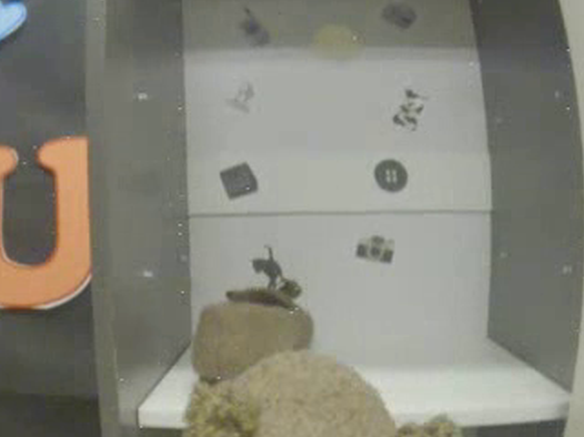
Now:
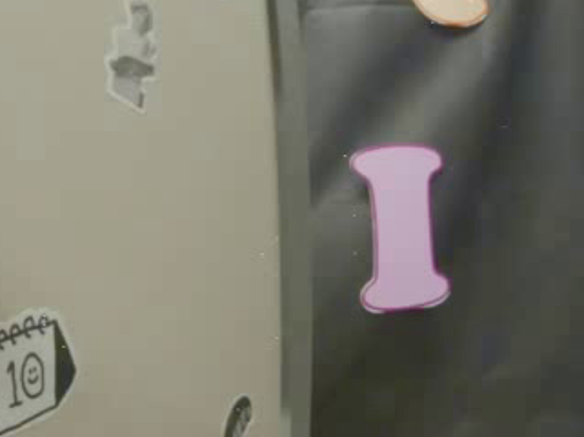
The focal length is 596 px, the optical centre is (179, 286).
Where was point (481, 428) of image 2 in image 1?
out of view
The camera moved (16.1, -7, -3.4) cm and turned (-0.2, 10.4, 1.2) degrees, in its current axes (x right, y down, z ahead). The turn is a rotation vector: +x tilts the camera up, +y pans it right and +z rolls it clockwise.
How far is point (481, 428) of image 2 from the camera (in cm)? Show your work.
Same point in image 1: out of view, so can't triangulate
Depth ≈ 98.0 cm
